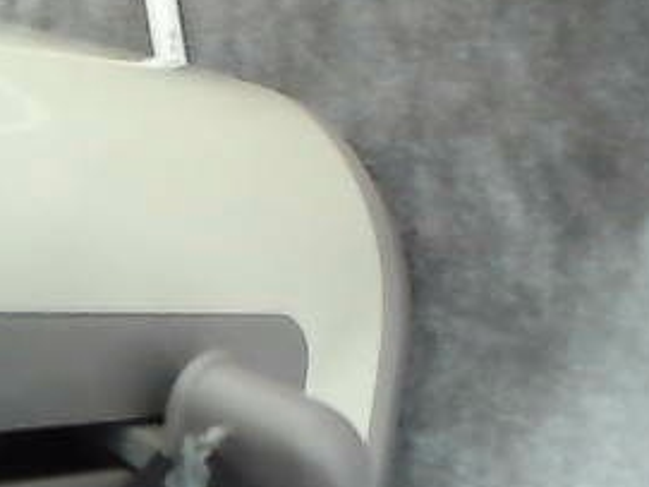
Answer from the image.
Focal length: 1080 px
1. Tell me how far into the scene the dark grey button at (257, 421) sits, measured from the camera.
13.5 centimetres
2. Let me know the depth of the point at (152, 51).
24.8 centimetres
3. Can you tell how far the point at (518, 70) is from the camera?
19.3 centimetres
